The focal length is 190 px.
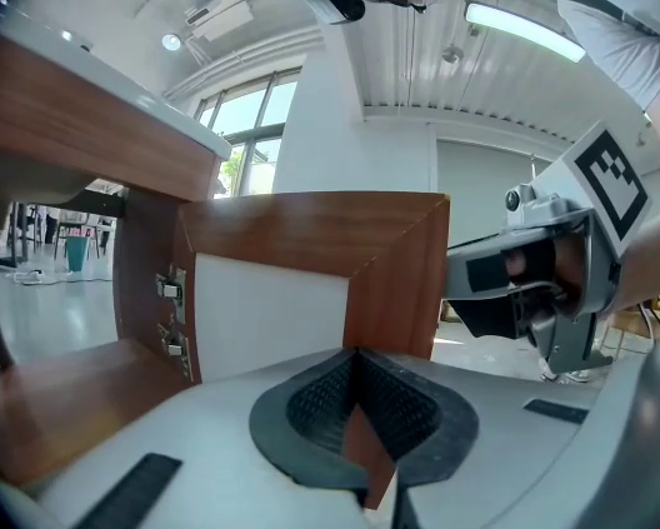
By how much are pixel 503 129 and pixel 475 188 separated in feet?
3.921

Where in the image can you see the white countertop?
(144, 100)

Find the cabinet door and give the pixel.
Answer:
(394, 267)

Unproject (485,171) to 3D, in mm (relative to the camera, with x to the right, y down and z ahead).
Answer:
(2557, -1554, 2288)

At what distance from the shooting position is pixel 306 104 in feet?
9.572

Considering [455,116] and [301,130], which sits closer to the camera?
[455,116]

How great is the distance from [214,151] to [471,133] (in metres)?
3.768

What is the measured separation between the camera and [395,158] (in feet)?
8.332

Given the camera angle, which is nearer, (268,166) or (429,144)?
(429,144)

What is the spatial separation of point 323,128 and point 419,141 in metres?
1.655

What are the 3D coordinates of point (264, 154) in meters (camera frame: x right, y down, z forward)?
(-1.466, -2.336, 3.643)

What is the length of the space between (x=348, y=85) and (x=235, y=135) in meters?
3.188

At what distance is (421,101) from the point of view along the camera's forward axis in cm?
214.6

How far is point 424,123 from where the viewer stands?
2.365 m

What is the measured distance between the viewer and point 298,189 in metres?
2.976

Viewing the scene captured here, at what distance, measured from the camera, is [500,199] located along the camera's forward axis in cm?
224.2

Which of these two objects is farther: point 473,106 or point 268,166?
point 268,166

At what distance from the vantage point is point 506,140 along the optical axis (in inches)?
78.63

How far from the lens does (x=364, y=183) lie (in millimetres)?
2692
